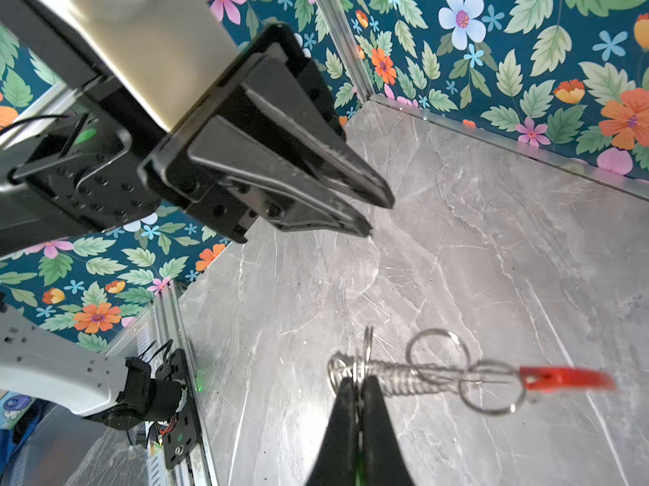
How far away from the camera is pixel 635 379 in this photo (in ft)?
0.824

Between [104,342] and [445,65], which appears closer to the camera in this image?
[445,65]

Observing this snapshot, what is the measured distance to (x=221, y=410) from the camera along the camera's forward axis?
51.9 centimetres

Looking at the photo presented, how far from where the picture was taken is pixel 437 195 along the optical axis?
47.8cm

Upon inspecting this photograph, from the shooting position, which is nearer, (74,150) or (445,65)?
(74,150)

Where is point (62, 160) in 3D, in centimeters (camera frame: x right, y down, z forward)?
(-15.4, -4.7, 18.2)

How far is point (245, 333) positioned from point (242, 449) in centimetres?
17.9

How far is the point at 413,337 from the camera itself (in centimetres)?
39.3

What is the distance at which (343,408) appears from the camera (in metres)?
0.077

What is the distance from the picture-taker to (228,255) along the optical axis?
722mm

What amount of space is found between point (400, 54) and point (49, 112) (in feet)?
2.100

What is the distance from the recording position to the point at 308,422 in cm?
42.3

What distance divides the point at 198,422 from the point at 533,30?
782 millimetres

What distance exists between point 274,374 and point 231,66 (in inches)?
18.26

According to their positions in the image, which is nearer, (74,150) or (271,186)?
(271,186)

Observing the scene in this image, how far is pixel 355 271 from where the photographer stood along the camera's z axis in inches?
19.69

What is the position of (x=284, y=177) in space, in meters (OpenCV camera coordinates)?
(-0.015, -0.025, 0.112)
